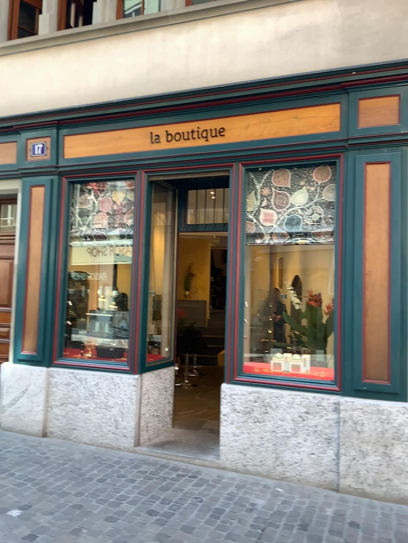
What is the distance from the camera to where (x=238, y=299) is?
167 inches

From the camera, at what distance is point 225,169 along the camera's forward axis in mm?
4406

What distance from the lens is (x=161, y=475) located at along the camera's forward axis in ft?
12.7

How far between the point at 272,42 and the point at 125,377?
3.57m

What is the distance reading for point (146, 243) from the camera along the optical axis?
186 inches

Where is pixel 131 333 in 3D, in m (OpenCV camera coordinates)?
(-0.76, 0.65, 4.69)

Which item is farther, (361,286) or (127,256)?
(127,256)

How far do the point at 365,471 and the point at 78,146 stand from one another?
417 cm

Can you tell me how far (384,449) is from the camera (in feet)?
11.9

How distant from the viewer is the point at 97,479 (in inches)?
148

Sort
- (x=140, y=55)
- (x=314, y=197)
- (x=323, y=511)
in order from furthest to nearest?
(x=140, y=55) → (x=314, y=197) → (x=323, y=511)

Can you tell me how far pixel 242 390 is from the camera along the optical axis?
13.5ft

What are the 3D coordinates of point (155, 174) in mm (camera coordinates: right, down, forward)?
(-511, -988, 4660)

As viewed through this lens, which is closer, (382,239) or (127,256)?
(382,239)

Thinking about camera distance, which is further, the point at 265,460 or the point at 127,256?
the point at 127,256

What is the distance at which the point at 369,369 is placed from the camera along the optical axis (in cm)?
377

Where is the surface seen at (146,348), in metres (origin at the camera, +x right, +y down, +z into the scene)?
(-0.62, 0.83, 4.85)

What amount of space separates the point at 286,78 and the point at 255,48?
544 mm

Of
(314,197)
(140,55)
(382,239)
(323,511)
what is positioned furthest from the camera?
(140,55)

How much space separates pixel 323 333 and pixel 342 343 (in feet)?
3.74

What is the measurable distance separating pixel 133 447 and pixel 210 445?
2.49 ft

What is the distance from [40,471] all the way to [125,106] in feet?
11.6

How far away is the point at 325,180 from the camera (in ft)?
13.6
